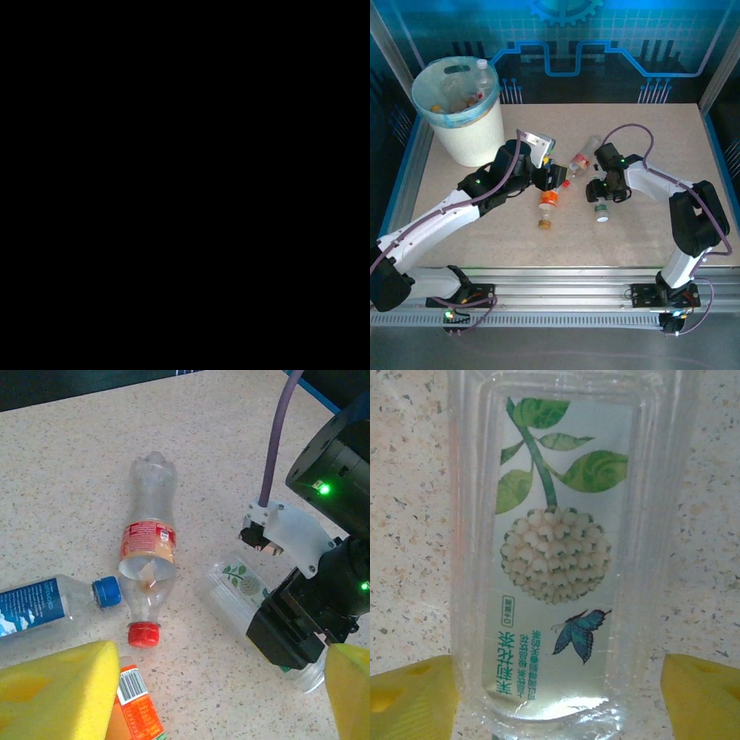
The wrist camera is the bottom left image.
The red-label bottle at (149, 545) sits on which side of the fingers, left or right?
Left.
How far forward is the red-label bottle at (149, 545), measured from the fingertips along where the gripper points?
Roughly 0.230 meters.
